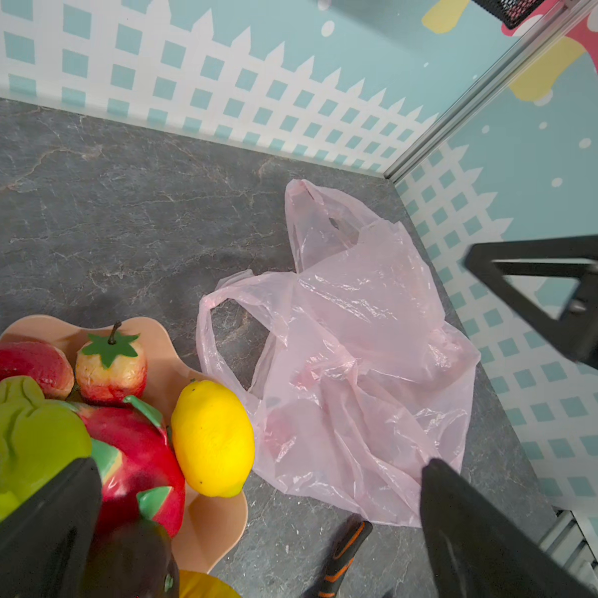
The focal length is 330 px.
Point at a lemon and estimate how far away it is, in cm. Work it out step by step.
Position in the image: (212, 430)
Endpoints: (172, 440), (253, 437)
Size in pixels = sqrt((253 - 172)**2 + (440 - 437)**2) = 81 px
Actual size ~ 6.4 cm
Distance from the camera = focal length * actual size / size in pixels = 330 * 6.4 / 81 = 26.1 cm
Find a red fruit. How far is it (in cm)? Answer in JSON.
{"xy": [29, 358], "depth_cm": 23.5}
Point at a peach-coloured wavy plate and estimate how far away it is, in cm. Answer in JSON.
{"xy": [215, 518], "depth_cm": 28.3}
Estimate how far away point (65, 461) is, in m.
0.17
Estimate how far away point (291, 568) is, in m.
0.34
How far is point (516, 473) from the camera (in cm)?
58.1
